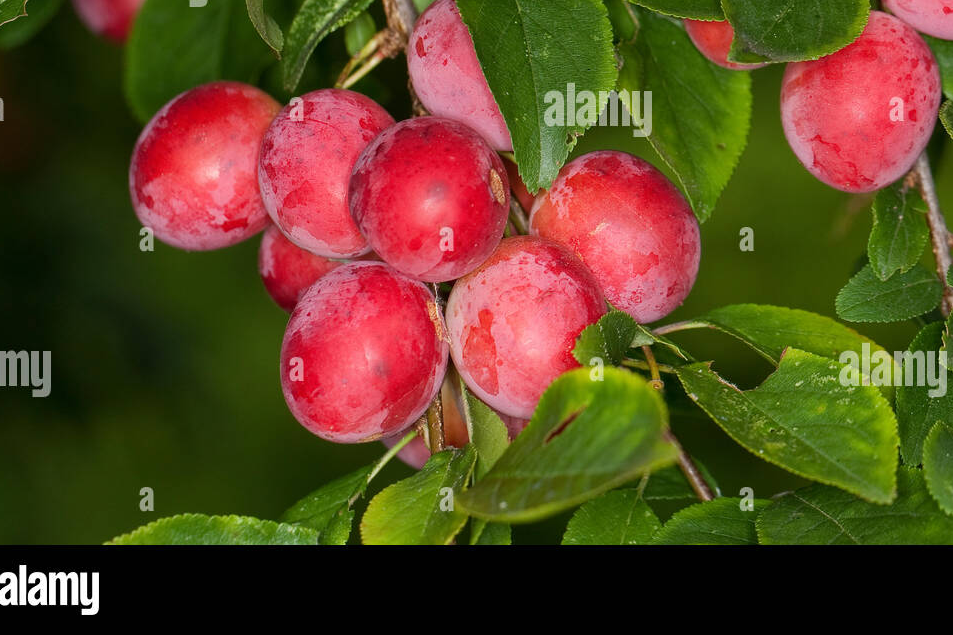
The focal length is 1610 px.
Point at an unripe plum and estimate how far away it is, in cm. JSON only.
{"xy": [363, 353], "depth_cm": 29.4}
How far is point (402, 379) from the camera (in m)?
0.299
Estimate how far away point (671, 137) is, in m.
0.321
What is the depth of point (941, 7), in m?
0.318
